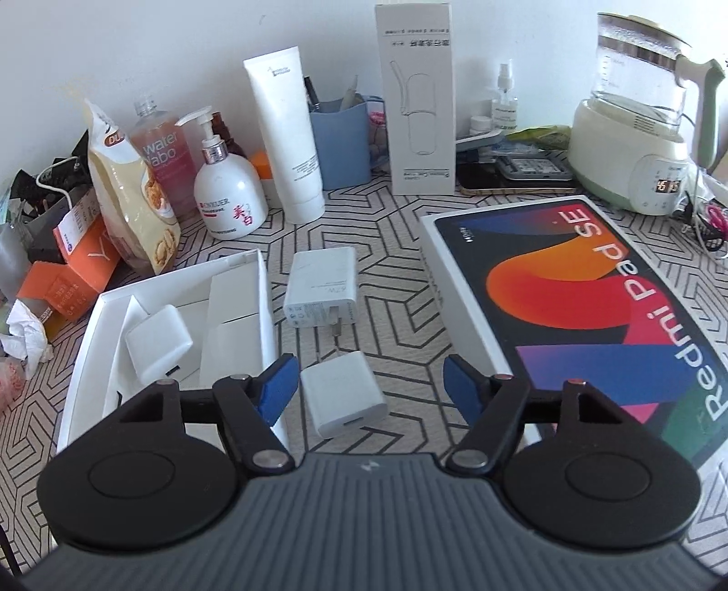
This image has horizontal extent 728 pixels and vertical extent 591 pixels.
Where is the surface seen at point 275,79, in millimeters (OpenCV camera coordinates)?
(-84, -183, 262)

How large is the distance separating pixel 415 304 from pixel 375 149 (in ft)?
0.76

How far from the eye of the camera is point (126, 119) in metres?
0.34

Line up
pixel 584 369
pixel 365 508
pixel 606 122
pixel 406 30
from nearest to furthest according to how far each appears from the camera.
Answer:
pixel 365 508
pixel 584 369
pixel 406 30
pixel 606 122

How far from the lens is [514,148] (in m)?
0.41

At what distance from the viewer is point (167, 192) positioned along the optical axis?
354 mm

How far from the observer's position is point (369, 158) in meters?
0.40

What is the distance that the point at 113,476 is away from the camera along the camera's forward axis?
0.145 feet

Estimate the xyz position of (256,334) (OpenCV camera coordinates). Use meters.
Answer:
(-0.073, 0.035, 0.212)

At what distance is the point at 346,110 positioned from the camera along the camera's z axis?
34.2 cm

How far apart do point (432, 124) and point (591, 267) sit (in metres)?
0.21

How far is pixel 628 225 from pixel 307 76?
41.3cm

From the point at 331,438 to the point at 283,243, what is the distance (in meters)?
0.21

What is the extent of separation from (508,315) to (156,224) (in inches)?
12.29

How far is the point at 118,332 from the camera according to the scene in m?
0.22

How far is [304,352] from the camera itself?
240 mm

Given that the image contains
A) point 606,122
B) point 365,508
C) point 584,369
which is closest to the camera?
point 365,508

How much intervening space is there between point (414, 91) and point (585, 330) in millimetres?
264

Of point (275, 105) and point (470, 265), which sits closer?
point (470, 265)

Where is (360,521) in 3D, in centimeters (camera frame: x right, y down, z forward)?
(-0.1, 3.9, 4.5)

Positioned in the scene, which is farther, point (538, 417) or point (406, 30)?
point (406, 30)

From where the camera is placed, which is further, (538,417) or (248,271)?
(248,271)

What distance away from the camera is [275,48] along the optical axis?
33.6 cm
